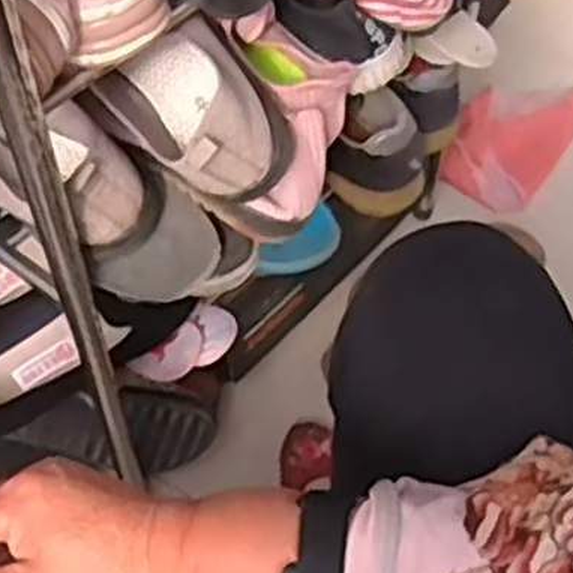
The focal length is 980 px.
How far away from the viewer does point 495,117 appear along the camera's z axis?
129.1cm

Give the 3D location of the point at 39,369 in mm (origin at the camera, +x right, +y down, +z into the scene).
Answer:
(-205, 69, 839)

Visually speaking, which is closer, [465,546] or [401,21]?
[465,546]

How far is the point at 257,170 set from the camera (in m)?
0.623

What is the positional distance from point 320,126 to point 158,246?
0.141 meters

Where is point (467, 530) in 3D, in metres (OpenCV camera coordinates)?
(0.080, 0.107, 0.431)

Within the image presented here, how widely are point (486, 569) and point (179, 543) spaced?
5.37 inches

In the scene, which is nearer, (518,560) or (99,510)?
(518,560)

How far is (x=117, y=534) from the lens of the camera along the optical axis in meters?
0.455

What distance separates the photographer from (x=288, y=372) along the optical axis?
3.447ft

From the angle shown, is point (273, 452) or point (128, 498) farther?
point (273, 452)

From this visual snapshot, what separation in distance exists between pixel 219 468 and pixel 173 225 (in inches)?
15.27

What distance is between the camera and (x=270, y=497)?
471mm

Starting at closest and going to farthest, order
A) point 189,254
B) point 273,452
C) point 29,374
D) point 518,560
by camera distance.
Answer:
1. point 518,560
2. point 189,254
3. point 29,374
4. point 273,452

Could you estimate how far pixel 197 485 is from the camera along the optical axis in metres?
1.006

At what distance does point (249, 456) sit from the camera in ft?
3.312

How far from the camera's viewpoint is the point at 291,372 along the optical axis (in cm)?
105.0

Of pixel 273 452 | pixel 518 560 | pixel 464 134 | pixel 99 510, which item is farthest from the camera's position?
pixel 464 134

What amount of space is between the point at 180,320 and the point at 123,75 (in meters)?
0.229

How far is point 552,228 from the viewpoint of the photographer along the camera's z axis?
1202 mm

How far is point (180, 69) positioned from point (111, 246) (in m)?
0.130

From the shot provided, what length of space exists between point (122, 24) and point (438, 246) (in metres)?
0.221

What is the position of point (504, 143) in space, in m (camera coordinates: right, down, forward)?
(0.287, -0.188, 1.264)
